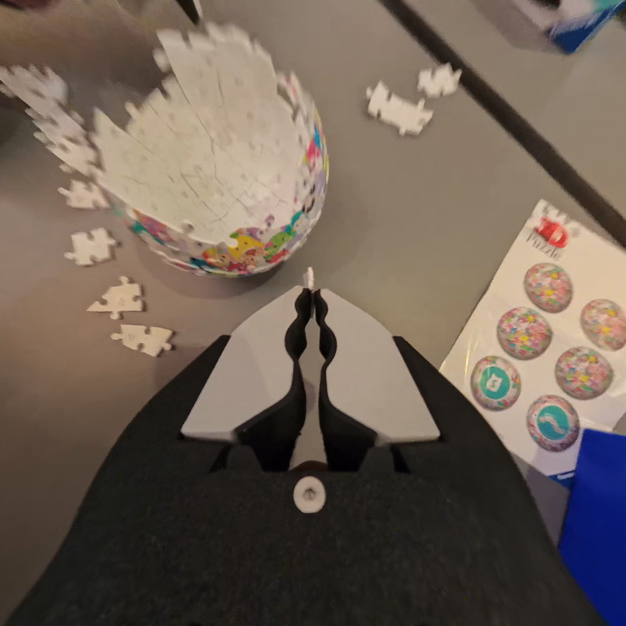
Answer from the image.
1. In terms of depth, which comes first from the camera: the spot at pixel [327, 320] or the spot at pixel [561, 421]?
The spot at pixel [327, 320] is closer to the camera.
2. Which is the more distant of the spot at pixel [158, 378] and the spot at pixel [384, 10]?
Probably the spot at pixel [384, 10].
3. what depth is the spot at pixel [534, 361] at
The depth is 8.9 inches.
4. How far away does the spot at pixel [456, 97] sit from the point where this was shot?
About 10.0 inches from the camera.
